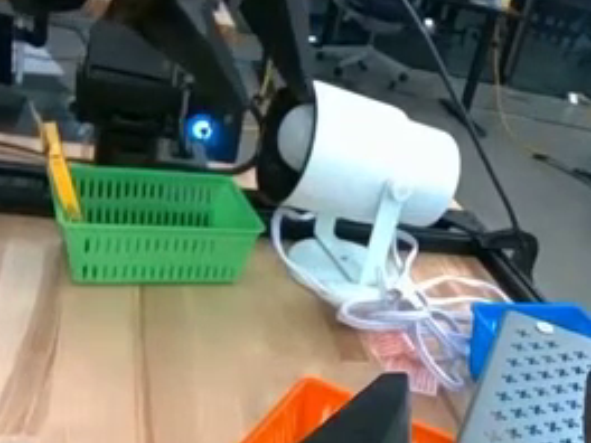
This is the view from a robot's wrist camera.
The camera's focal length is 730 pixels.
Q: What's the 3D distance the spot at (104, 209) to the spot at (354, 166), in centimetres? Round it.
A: approximately 23 centimetres
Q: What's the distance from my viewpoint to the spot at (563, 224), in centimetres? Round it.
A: approximately 353 centimetres
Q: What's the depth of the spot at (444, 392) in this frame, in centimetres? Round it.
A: approximately 54 centimetres
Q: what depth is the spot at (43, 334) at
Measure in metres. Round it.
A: approximately 0.53 metres
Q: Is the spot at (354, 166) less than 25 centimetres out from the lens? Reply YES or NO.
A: NO
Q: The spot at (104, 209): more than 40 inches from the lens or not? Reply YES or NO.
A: NO
